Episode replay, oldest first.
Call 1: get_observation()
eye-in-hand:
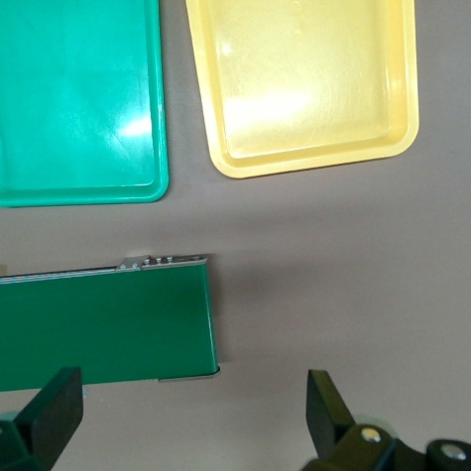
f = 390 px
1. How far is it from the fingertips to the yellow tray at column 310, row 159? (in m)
0.391 metres.
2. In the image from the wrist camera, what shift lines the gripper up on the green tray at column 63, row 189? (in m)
Left: 0.206 metres / up: 0.087 metres.
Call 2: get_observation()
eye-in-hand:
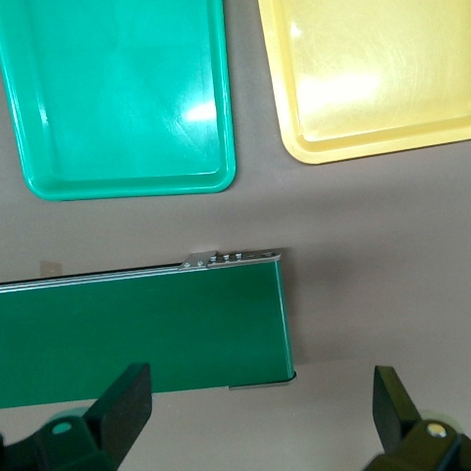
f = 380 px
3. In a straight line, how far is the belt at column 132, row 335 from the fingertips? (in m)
0.334 metres.
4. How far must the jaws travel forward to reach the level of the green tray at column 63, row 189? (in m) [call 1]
0.375 metres.
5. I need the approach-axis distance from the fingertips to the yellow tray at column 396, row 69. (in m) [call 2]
0.297 metres.
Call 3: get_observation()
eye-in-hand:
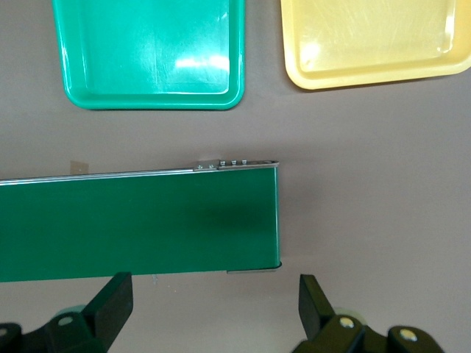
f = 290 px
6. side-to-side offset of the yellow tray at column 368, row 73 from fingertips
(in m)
Right: 0.196 metres.
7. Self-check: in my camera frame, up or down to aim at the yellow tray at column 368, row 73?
Up.
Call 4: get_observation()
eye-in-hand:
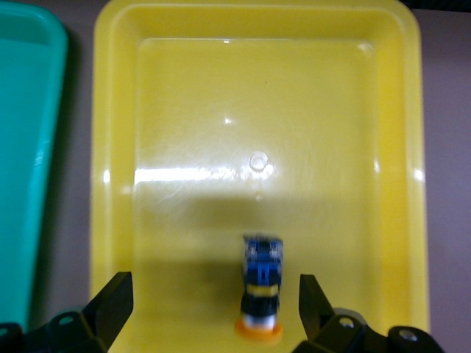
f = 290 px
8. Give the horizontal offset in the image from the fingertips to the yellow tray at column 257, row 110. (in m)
Right: 0.030 metres.
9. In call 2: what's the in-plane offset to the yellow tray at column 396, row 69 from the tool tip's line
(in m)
Right: 0.135 metres / up: 0.220 metres.
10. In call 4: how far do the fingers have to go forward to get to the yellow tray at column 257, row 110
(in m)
0.104 metres.
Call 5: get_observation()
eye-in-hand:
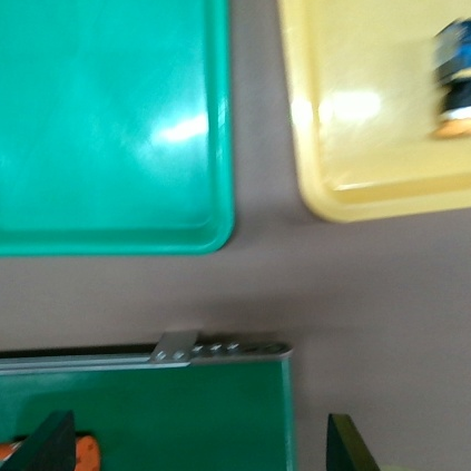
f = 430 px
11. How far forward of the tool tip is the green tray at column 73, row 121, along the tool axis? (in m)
0.232 metres.
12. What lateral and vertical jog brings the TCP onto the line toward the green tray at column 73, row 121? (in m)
Left: 0.126 metres / up: 0.162 metres.
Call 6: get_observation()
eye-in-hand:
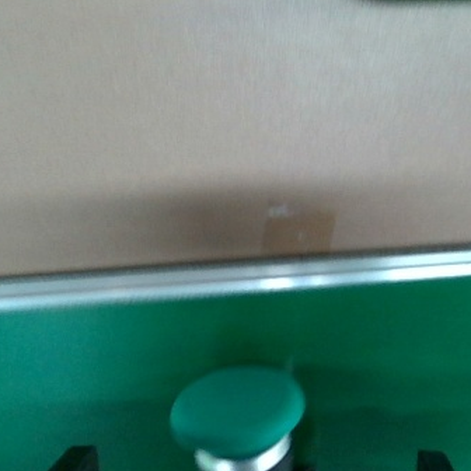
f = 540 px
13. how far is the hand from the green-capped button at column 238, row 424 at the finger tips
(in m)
0.014 metres.
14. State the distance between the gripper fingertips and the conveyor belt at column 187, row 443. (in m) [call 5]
0.217 metres.
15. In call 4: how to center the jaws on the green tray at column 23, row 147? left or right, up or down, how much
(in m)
Left: 0.173 metres / up: 0.076 metres.
